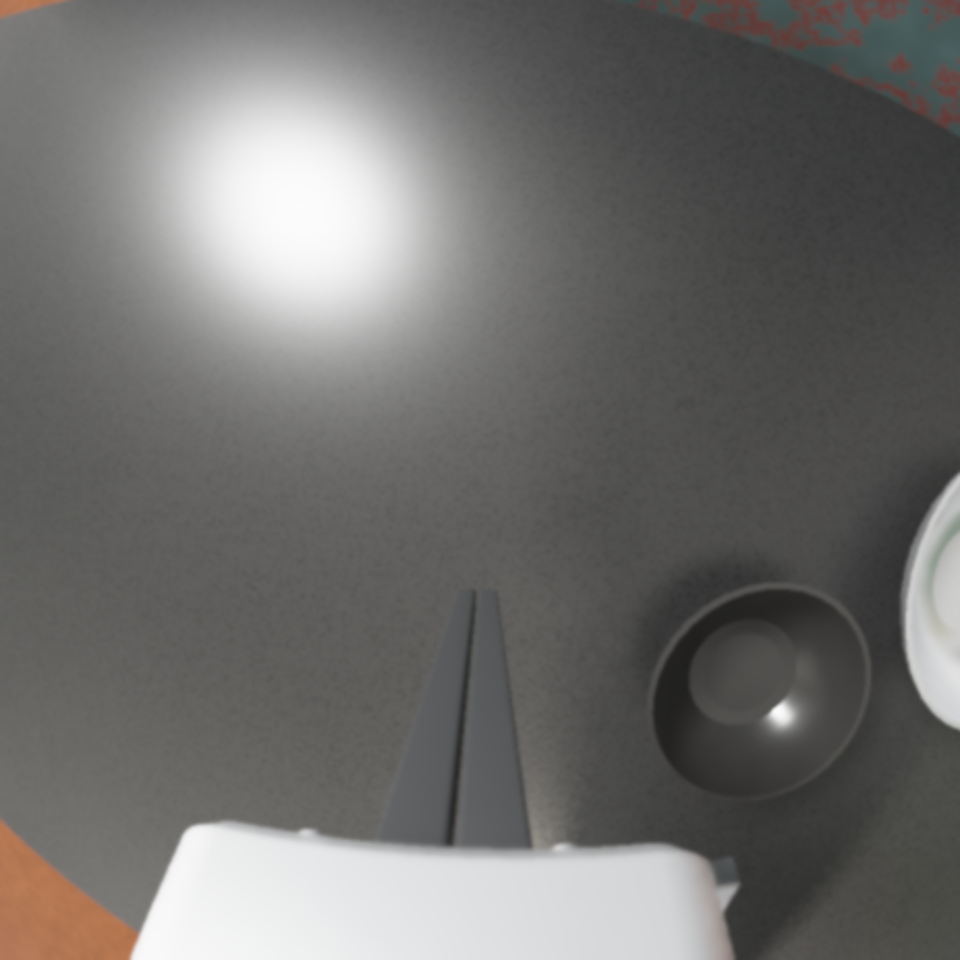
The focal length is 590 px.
left or right from the gripper to the bowl at pixel (757, 691):
right
axial distance tip to the bowl at pixel (757, 691) (inches):
4
the spot at pixel (498, 424) axial distance ahead of gripper (inches):
7
gripper-frame in-plane gripper move to the spot at pixel (927, 716) (inches; count left and down as positive):
-11, 6
fingertip distance (the spot at pixel (168, 251)) (inches):
14
viewer distance to the spot at pixel (927, 716) (inches):
11
